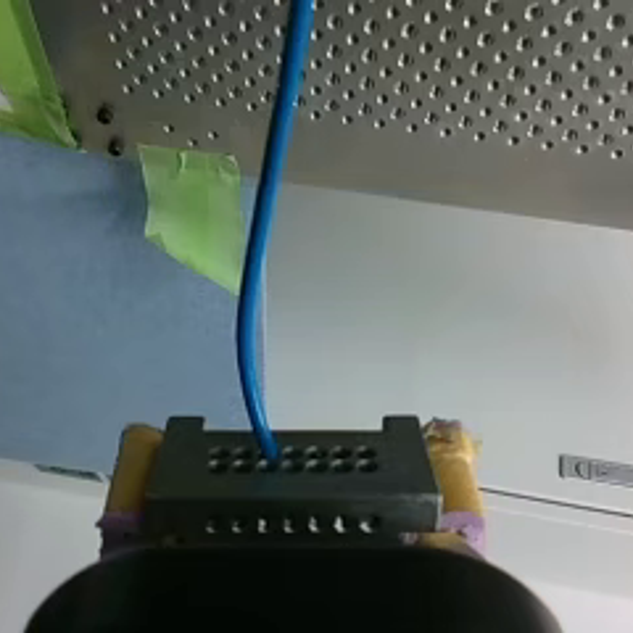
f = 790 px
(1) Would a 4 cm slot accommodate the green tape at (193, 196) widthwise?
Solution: No.
